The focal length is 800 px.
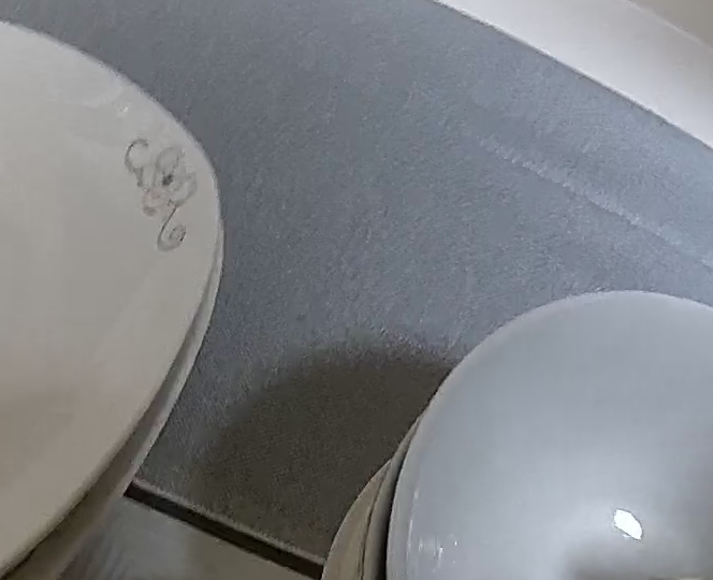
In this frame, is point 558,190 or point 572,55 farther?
point 572,55

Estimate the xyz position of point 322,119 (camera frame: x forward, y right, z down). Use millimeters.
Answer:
(326, -14, -71)

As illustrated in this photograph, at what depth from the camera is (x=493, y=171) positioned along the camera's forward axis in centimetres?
33.6

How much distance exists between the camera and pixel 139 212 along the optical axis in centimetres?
22.5

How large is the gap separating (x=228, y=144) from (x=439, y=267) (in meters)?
0.093

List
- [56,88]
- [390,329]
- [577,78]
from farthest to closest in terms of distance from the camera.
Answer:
[577,78], [390,329], [56,88]

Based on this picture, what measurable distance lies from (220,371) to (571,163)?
198mm

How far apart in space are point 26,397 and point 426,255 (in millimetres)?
157

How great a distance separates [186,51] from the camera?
0.328m

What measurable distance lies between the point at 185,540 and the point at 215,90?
0.187 metres

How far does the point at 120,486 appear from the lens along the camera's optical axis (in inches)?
7.09

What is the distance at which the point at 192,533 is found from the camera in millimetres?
207

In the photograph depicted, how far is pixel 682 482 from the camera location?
7.09 inches

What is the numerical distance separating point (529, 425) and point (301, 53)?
0.770 ft

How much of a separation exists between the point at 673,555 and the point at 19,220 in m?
0.203

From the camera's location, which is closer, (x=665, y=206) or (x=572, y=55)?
(x=665, y=206)

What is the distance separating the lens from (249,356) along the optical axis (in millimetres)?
247

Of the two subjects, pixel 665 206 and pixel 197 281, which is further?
pixel 665 206

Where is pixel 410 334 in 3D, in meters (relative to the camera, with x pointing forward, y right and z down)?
(0.270, 0.018, 0.015)

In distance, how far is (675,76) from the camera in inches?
18.33

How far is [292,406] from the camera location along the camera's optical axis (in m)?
0.240

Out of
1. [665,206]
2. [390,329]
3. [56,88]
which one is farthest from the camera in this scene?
[665,206]

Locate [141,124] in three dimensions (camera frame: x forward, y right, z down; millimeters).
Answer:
(238, -66, -52)
